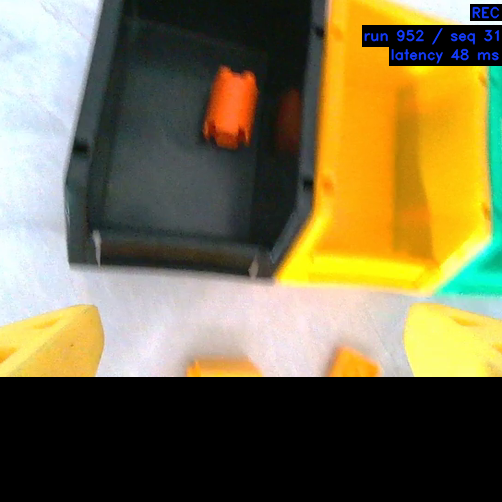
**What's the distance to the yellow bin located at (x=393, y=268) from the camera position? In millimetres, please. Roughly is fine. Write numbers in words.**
two hundred forty-one millimetres

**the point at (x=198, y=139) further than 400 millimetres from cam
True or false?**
false

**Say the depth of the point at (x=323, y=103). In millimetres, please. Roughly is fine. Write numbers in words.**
two hundred millimetres

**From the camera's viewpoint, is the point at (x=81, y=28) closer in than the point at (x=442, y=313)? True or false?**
false

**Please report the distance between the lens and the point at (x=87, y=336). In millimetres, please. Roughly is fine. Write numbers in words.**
eighty-six millimetres

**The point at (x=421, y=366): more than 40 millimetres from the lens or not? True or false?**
true

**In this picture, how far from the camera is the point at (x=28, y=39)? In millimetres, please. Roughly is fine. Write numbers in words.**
two hundred thirty-two millimetres

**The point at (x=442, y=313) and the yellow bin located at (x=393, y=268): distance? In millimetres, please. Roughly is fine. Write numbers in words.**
one hundred sixty-nine millimetres

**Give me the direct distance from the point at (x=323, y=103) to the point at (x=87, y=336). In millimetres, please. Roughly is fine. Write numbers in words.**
one hundred sixty-two millimetres

